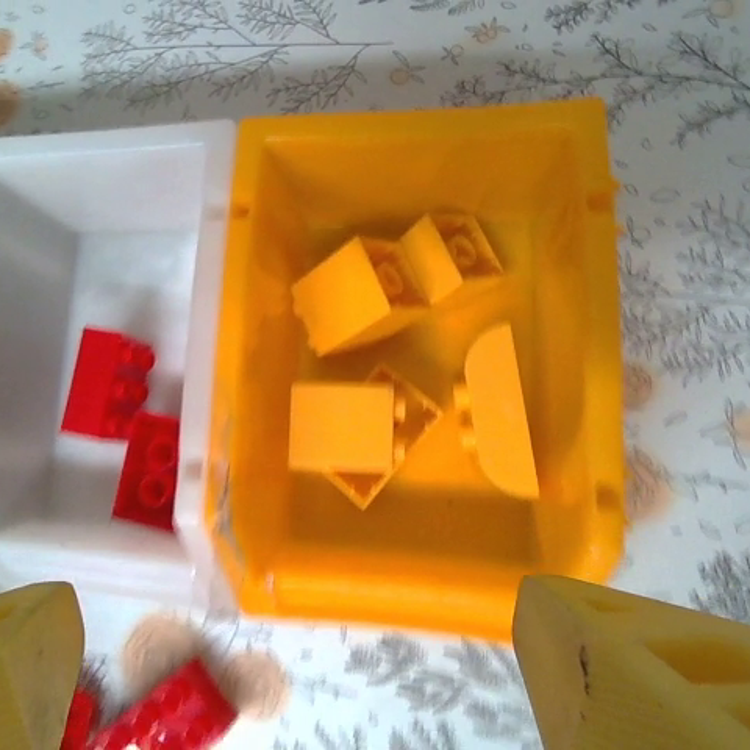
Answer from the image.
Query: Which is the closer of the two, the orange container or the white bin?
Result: orange container
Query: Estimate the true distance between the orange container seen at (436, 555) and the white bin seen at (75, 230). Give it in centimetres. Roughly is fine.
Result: 23
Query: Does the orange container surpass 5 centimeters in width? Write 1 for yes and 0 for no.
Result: 1
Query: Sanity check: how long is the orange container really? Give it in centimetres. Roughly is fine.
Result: 18
